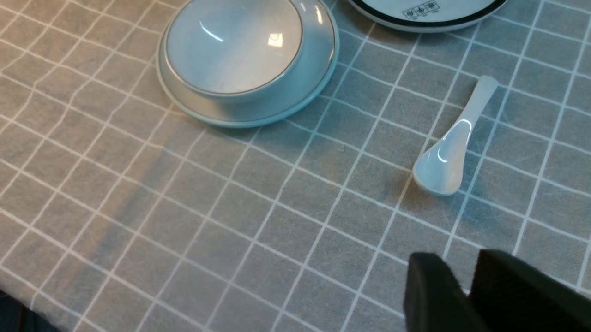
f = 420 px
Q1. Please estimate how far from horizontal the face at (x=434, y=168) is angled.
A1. Approx. 10 degrees.

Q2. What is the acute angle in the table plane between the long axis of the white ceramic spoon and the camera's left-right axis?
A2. Approx. 60 degrees.

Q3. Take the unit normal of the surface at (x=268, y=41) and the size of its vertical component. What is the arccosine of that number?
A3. Approx. 5 degrees.

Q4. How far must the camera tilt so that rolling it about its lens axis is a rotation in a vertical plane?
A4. Approx. 65 degrees.

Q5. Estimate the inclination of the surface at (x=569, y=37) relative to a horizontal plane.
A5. Approx. 0 degrees.

